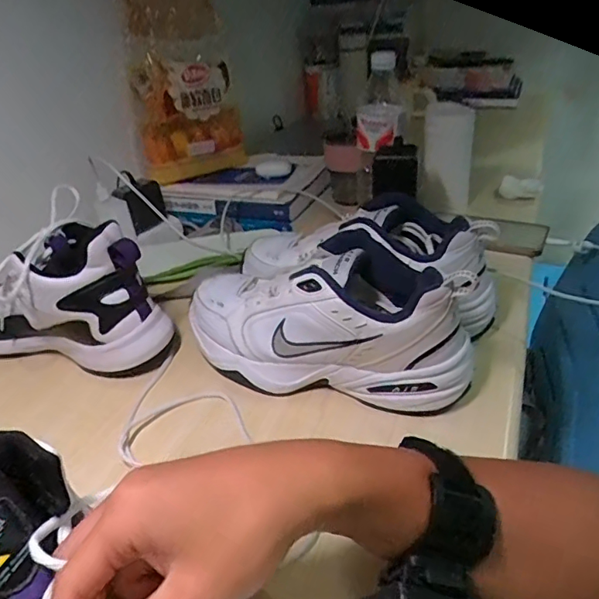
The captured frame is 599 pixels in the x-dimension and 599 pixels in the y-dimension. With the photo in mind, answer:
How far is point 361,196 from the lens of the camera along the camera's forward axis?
76.6cm

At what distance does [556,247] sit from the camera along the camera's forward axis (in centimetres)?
59.0

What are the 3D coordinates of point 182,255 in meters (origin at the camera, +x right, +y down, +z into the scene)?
(-0.169, -0.064, 0.716)

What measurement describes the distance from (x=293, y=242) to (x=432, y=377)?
231 millimetres

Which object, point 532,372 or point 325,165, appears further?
point 325,165

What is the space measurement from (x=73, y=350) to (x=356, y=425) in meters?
0.289

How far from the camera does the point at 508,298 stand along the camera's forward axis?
525mm

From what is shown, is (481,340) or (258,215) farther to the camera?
(258,215)

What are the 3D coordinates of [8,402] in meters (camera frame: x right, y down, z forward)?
(-0.291, 0.104, 0.498)

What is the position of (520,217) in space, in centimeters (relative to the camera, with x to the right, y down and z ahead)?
(34.0, -12.6, 76.4)

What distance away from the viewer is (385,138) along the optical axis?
65.2cm

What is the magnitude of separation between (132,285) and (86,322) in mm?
53

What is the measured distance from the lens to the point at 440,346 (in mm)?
385

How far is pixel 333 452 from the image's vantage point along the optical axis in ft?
0.801

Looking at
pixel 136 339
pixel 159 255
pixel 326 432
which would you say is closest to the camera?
pixel 326 432

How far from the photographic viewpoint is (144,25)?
0.731 meters

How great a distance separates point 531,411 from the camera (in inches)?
24.65

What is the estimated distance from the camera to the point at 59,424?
1.546 feet

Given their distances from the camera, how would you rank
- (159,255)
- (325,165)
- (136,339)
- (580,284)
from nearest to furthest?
(136,339) < (580,284) < (159,255) < (325,165)

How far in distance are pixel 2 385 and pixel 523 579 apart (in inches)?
19.62

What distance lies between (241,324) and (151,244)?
32.2cm

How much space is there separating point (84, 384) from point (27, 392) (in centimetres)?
6.3

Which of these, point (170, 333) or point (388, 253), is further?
point (170, 333)
